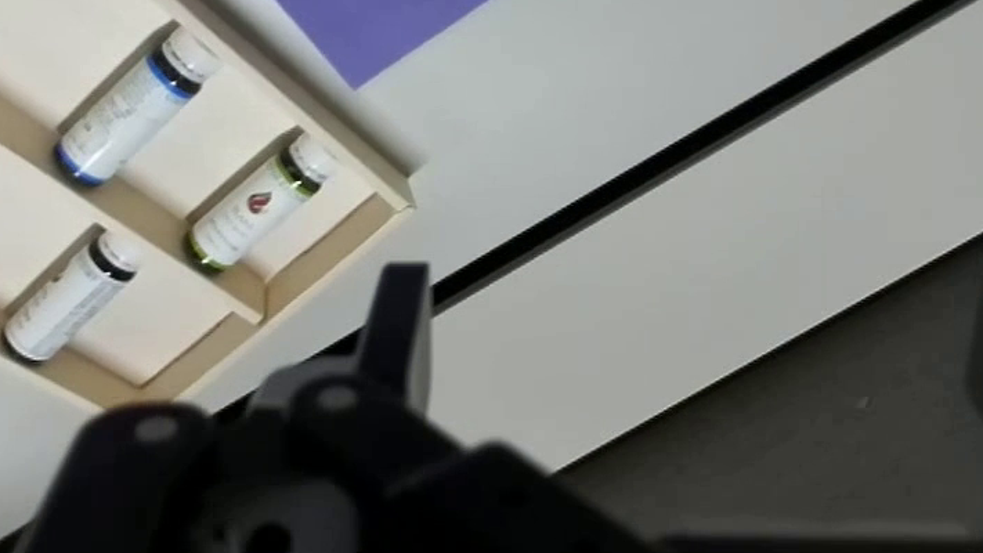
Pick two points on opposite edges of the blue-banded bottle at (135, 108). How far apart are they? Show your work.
Physical span ~ 7.6 cm
Endpoints: (69, 175), (201, 43)
Apparent span = sqrt((201 - 69)**2 + (175 - 43)**2) = 187 px
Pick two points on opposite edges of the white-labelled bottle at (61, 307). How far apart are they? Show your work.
Physical span ~ 6.9 cm
Endpoints: (14, 355), (122, 249)
Apparent span = sqrt((122 - 14)**2 + (355 - 249)**2) = 151 px
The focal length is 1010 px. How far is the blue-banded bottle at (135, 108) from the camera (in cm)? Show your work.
Distance = focal length * physical span / apparent span = 1010 * 7.6 / 187 = 41.0 cm
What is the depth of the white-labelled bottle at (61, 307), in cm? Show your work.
Distance = focal length * physical span / apparent span = 1010 * 6.9 / 151 = 46.2 cm
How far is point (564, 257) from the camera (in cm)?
51.6
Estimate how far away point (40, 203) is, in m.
0.423
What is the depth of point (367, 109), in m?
0.441
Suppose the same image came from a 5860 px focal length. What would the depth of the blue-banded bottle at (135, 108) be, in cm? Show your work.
Distance = focal length * physical span / apparent span = 5860 * 7.6 / 187 = 238.2 cm
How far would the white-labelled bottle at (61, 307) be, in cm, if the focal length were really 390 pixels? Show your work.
Distance = focal length * physical span / apparent span = 390 * 6.9 / 151 = 17.8 cm
